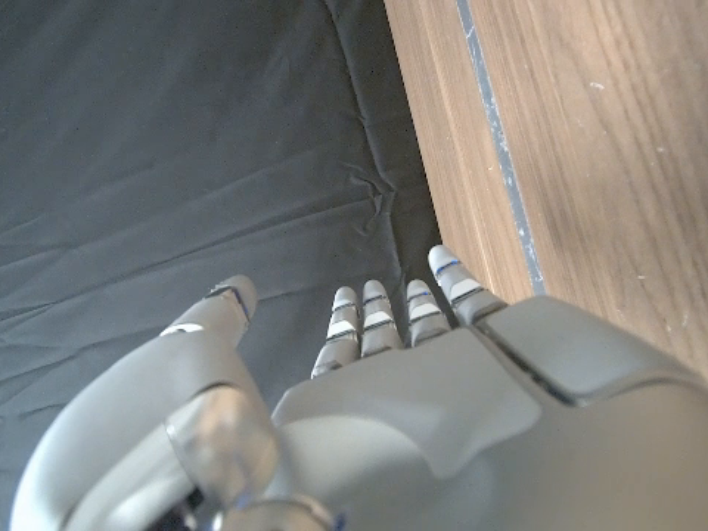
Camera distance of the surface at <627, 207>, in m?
0.154 meters
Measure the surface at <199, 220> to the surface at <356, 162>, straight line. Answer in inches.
10.8 inches
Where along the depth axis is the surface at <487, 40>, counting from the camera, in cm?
24.6 centimeters
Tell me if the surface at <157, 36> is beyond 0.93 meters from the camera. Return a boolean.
False
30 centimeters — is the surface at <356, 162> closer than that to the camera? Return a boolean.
False
